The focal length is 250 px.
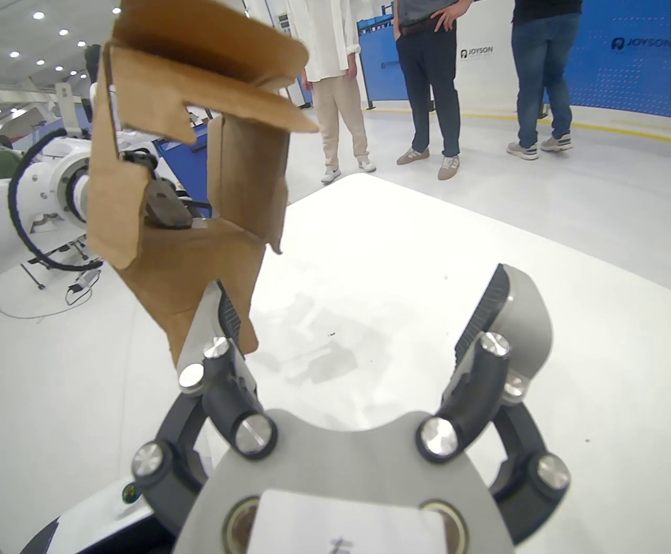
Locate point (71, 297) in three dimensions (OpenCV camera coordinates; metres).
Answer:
(-2.201, 0.289, 1.870)

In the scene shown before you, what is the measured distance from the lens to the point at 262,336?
0.416 m

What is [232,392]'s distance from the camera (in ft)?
0.231

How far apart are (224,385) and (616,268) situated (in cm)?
52.5

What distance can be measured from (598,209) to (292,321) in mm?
1824

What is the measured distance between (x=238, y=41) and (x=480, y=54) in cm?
357.5

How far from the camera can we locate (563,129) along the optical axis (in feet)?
5.821

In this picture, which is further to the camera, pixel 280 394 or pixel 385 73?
pixel 385 73

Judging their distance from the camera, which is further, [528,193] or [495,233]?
[528,193]

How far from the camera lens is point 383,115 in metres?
4.083

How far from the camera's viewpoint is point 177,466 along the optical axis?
6.1cm

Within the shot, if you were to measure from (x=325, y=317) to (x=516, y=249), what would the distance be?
1.131ft

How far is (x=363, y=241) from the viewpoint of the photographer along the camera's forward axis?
1.792 feet

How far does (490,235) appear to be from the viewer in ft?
1.533

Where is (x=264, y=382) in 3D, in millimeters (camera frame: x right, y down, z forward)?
(-109, 173, 355)

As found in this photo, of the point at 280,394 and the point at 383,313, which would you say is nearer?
the point at 280,394

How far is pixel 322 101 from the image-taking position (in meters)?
2.020

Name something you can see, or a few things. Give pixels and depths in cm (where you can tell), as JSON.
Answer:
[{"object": "blue wall panels", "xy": [619, 67]}, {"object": "table", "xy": [420, 253], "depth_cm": 47.8}, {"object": "white label", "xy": [339, 524], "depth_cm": 4.3}]
